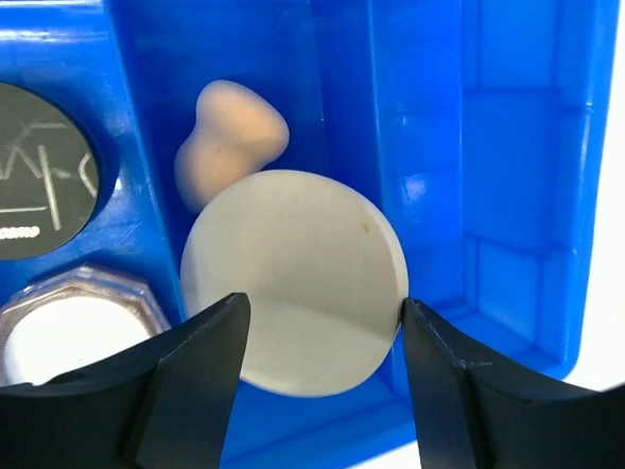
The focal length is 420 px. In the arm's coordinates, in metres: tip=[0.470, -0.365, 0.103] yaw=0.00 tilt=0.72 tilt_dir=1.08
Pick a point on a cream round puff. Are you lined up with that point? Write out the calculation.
Cream round puff: pixel (292, 255)
Where the gripper would land if lowered straight down: (319, 302)
Error right in the image ≈ -0.008 m
Error up in the image ≈ 0.017 m
Image right, in the arm's axes = (cos(yaw), sin(yaw)) = (cos(0.00), sin(0.00)) = (1.000, 0.000)
Image up, in the arm's axes = (-sin(yaw), cos(yaw)) = (0.000, 1.000)
Move = error right · image right + error up · image up = -0.008 · (1.000, 0.000) + 0.017 · (0.000, 1.000) = (-0.008, 0.017) m
Target = tip + move = (0.470, -0.365) + (-0.008, 0.017) = (0.462, -0.348) m
Length of the move = √((-0.008)² + 0.017²) = 0.019 m
Lined up (within 0.02 m)? 0.019 < 0.02, so yes
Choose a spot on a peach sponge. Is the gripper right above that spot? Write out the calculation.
Peach sponge: pixel (228, 143)
Where the gripper would land if lowered straight down: (319, 302)
Error right in the image ≈ -0.024 m
Error up in the image ≈ 0.056 m
Image right, in the arm's axes = (cos(yaw), sin(yaw)) = (cos(0.00), sin(0.00)) = (1.000, 0.000)
Image up, in the arm's axes = (-sin(yaw), cos(yaw)) = (0.000, 1.000)
Move = error right · image right + error up · image up = -0.024 · (1.000, 0.000) + 0.056 · (0.000, 1.000) = (-0.024, 0.056) m
Target = tip + move = (0.470, -0.365) + (-0.024, 0.056) = (0.446, -0.309) m
Length of the move = √((-0.024)² + 0.056²) = 0.061 m
Lined up (within 0.02 m)? 0.061 ≥ 0.02, so no
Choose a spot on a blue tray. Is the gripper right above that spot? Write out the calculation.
Blue tray: pixel (509, 212)
Where the gripper would land if lowered straight down: (319, 302)
Error right in the image ≈ 0.116 m
Error up in the image ≈ 0.023 m
Image right, in the arm's axes = (cos(yaw), sin(yaw)) = (cos(0.00), sin(0.00)) = (1.000, 0.000)
Image up, in the arm's axes = (-sin(yaw), cos(yaw)) = (0.000, 1.000)
Move = error right · image right + error up · image up = 0.116 · (1.000, 0.000) + 0.023 · (0.000, 1.000) = (0.116, 0.023) m
Target = tip + move = (0.470, -0.365) + (0.116, 0.023) = (0.586, -0.342) m
Length of the move = √(0.116² + 0.023²) = 0.118 m
Lined up (within 0.02 m)? 0.118 ≥ 0.02, so no
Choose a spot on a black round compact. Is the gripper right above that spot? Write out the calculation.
Black round compact: pixel (37, 170)
Where the gripper would land if lowered straight down: (319, 302)
Error right in the image ≈ -0.090 m
Error up in the image ≈ 0.047 m
Image right, in the arm's axes = (cos(yaw), sin(yaw)) = (cos(0.00), sin(0.00)) = (1.000, 0.000)
Image up, in the arm's axes = (-sin(yaw), cos(yaw)) = (0.000, 1.000)
Move = error right · image right + error up · image up = -0.090 · (1.000, 0.000) + 0.047 · (0.000, 1.000) = (-0.090, 0.047) m
Target = tip + move = (0.470, -0.365) + (-0.090, 0.047) = (0.380, -0.318) m
Length of the move = √((-0.090)² + 0.047²) = 0.102 m
Lined up (within 0.02 m)? 0.102 ≥ 0.02, so no
